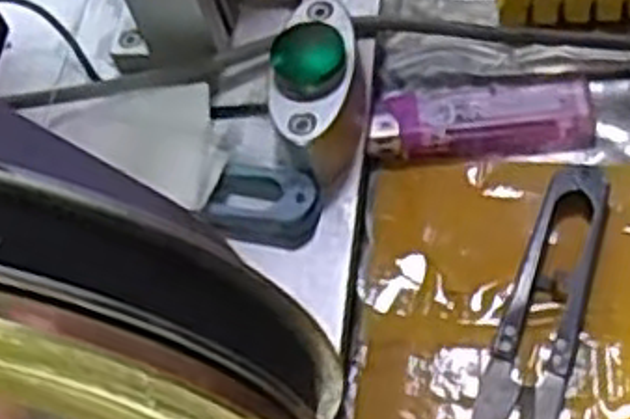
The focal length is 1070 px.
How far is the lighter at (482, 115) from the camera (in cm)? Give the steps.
Edge pixels: (369, 128), (595, 115)
Real span ≈ 7.7 cm
Apparent span = √((595 − 369)² + (128 − 115)²) = 226 px
Depth = focal length × real span ÷ apparent span = 1070 × 7.7 ÷ 226 = 36.5 cm
